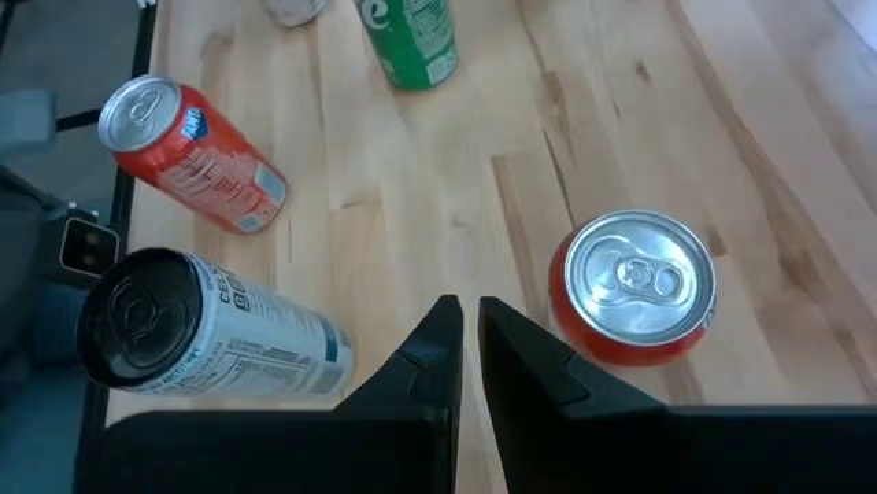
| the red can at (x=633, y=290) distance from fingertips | 8.4 cm |
